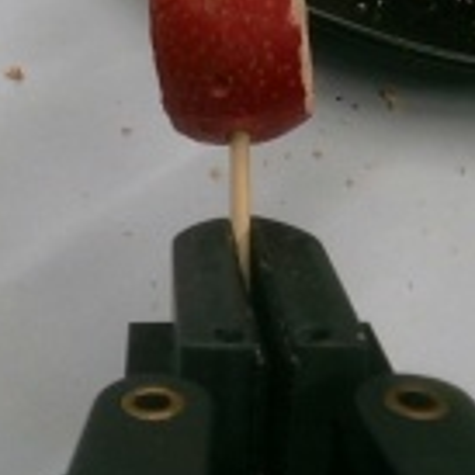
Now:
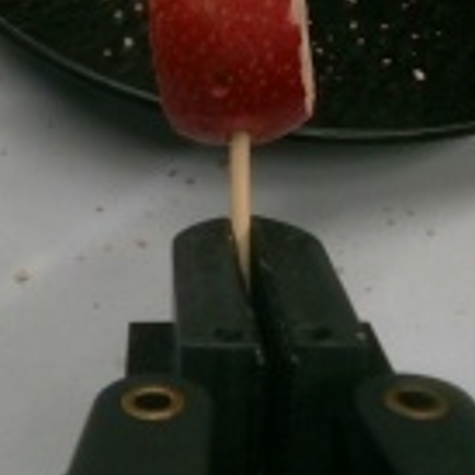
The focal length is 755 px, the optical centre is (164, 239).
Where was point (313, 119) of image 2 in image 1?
out of view
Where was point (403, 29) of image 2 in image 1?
out of view
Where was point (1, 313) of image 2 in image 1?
[199, 202]
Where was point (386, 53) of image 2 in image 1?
out of view
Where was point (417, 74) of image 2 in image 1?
out of view
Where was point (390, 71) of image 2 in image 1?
out of view
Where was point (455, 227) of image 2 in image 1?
out of view
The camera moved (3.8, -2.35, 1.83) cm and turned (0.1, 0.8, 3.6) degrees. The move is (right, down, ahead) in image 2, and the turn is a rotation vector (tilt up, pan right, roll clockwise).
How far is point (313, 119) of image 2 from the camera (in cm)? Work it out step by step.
In image 1: out of view, so can't triangulate
Depth ≈ 16.4 cm
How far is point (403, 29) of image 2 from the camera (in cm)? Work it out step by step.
In image 1: out of view, so can't triangulate
Depth ≈ 20.4 cm
